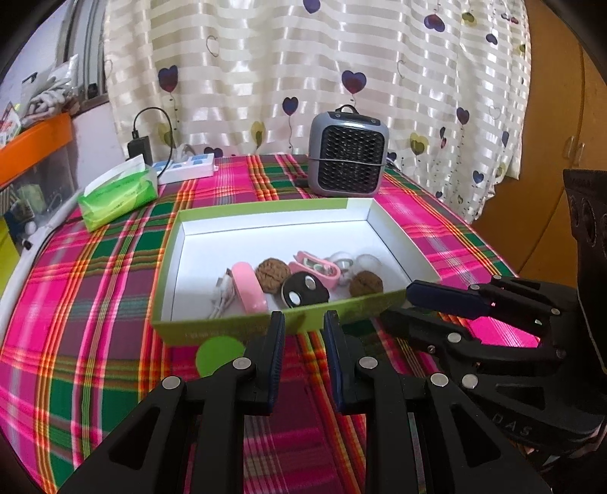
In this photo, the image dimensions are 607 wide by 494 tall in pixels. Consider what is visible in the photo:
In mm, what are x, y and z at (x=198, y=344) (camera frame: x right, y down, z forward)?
(-78, 64, 154)

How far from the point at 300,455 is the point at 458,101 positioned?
96.4 cm

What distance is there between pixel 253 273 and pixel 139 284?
126mm

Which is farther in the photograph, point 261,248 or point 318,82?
point 318,82

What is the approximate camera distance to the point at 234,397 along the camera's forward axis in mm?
60

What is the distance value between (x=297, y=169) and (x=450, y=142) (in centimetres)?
63.2

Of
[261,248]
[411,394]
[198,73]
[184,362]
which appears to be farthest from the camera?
[198,73]

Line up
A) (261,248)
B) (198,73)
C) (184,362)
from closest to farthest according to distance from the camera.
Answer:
1. (184,362)
2. (261,248)
3. (198,73)

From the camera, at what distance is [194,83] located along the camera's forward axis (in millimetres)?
338

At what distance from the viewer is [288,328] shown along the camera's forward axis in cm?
16.6

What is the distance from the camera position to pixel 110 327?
149 mm

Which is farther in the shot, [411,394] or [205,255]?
[205,255]

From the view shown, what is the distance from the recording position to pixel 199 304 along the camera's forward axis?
0.606 feet

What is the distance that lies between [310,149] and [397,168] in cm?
37.9

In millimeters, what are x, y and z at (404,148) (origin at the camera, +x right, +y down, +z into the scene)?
(294, -319, 582)

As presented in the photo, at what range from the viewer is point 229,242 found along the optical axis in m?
0.248

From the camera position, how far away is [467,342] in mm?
81

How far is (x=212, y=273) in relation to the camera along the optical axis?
0.213m

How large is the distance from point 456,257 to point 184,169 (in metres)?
0.464

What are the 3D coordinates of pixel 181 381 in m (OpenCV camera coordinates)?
(-0.042, 0.042, 0.064)

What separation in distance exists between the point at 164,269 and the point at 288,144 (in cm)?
44.2

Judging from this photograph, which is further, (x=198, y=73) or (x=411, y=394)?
(x=198, y=73)

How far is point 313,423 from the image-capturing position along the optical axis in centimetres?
12.5
